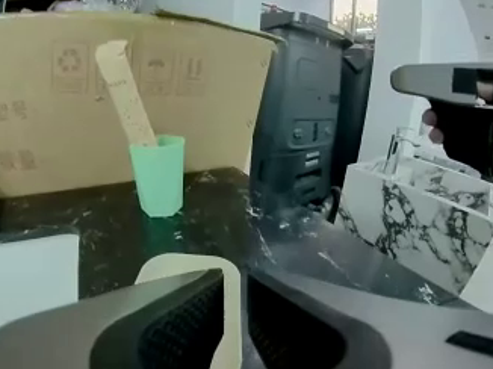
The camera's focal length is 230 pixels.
Checking: how far is the green cup seen at (159, 167) from my camera right now?
1) 25.6 cm 2) 41.0 cm 3) 65.6 cm 4) 105.0 cm
=> 1)
width check, the green cup seen at (159, 167) vs 3 cm: is it wider
1) No 2) Yes
=> 2)
